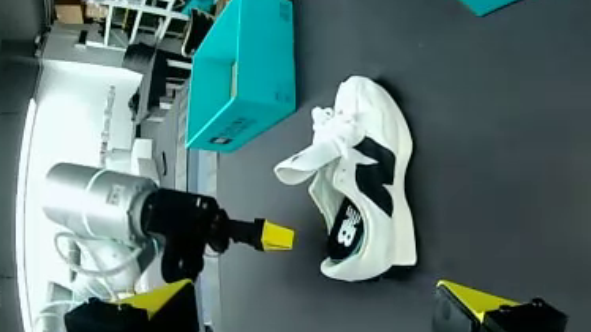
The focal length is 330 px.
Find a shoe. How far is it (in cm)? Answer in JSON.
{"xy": [367, 181], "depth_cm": 40.6}
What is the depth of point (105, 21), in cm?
395.1
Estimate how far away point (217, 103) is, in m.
0.970
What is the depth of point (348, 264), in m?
0.383
